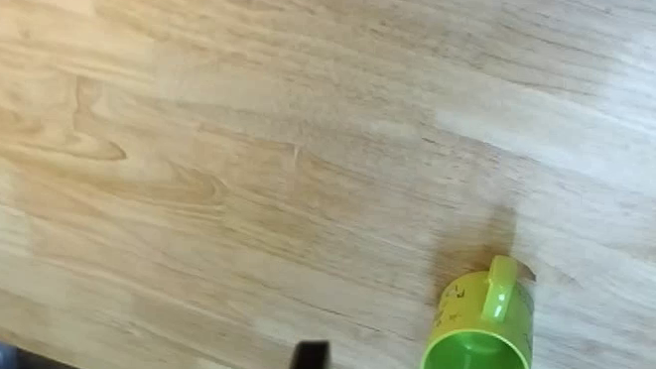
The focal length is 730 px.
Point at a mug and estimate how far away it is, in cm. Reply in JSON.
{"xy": [475, 361], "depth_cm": 63.2}
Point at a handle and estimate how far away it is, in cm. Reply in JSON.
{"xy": [502, 275], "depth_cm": 55.5}
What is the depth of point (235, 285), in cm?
68.1
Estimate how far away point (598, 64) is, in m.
0.522
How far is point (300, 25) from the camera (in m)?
0.551
